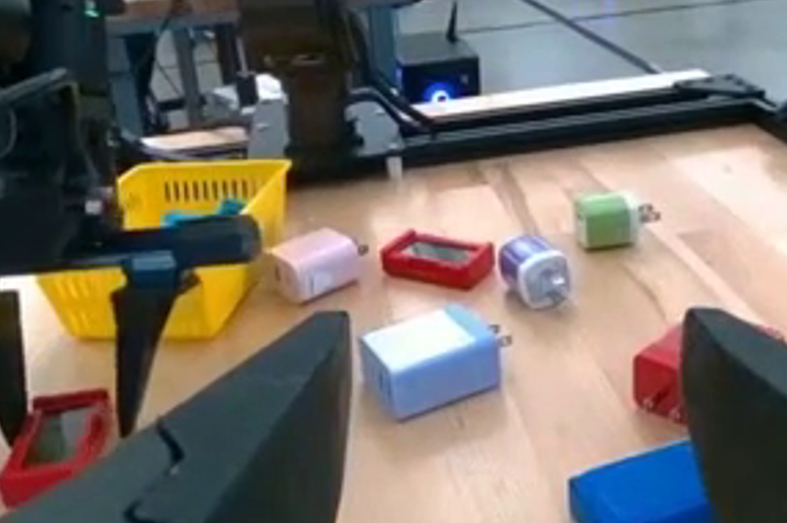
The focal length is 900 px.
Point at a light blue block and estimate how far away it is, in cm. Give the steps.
Location: (430, 356)
Edges: (417, 318), (449, 403)
Apparent span = √((449 - 417)² + (403 - 318)²) = 91 px
Actual span ≈ 4.3 cm
Distance from the camera = focal length × actual span / apparent span = 900 × 4.3 / 91 = 42.5 cm
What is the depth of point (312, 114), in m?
0.712
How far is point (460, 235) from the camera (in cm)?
60.1
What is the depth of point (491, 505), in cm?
35.3
